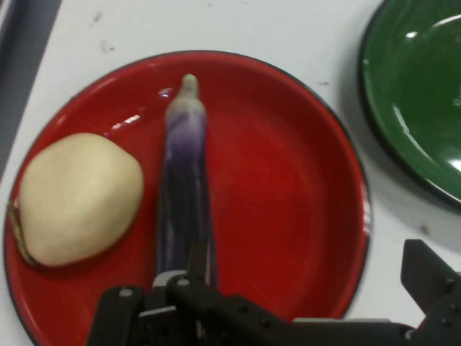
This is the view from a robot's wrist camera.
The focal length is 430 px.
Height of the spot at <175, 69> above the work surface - 25mm
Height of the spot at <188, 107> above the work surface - 32mm
